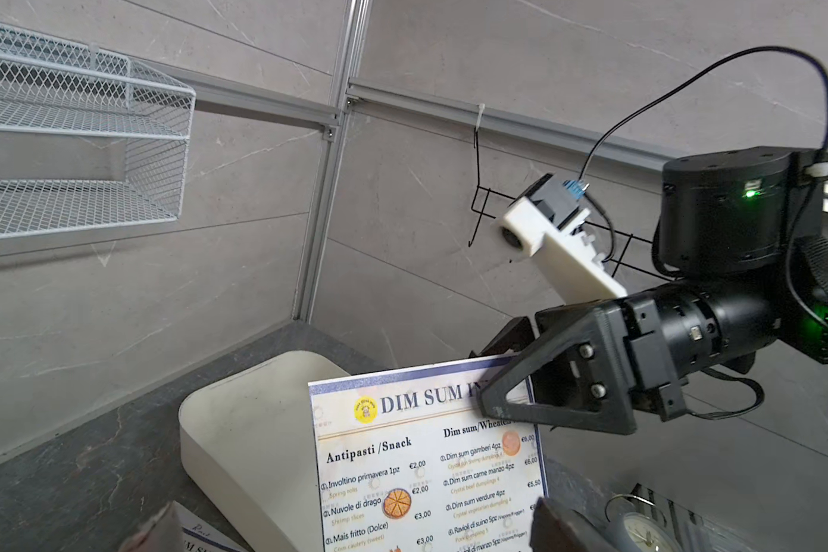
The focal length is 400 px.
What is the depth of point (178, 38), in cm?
49.4
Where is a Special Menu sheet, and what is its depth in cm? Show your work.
Pixel: (430, 475)
Edges: (321, 509), (544, 476)
Size in pixels = sqrt((544 - 321)^2 + (509 - 476)^2) = 225 px
Actual size: about 13.4 cm
Distance from the camera = focal length * actual size / size in pixels = 400 * 13.4 / 225 = 23.8 cm
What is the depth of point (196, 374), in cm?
67.4
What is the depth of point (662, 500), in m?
0.672
